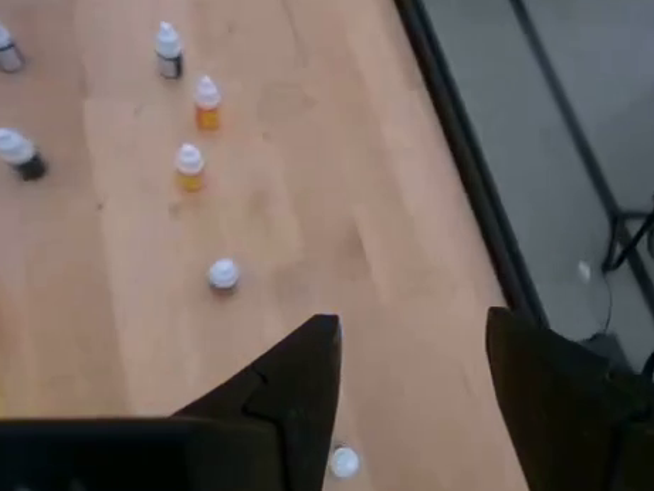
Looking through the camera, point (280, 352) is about 8.0 centimetres away.
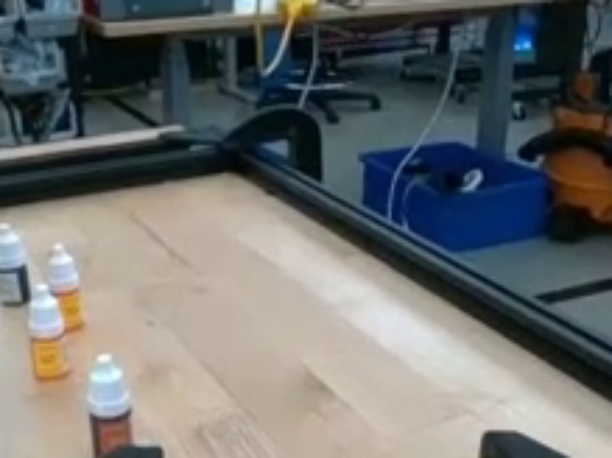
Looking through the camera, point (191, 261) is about 60.8 centimetres away.
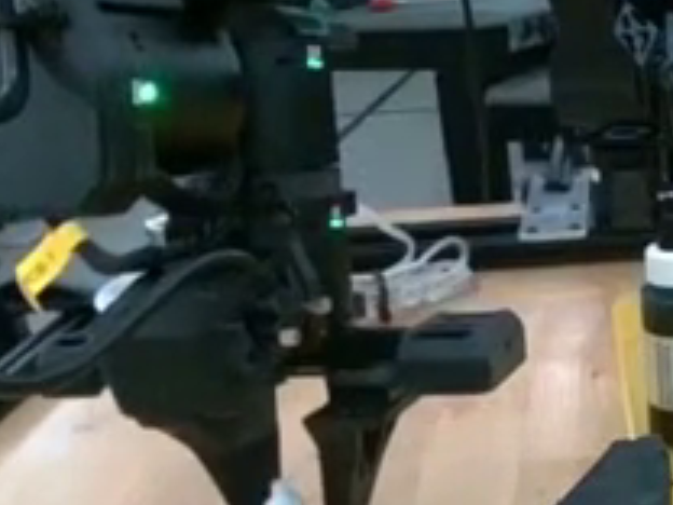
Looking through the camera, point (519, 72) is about 106.5 centimetres away.
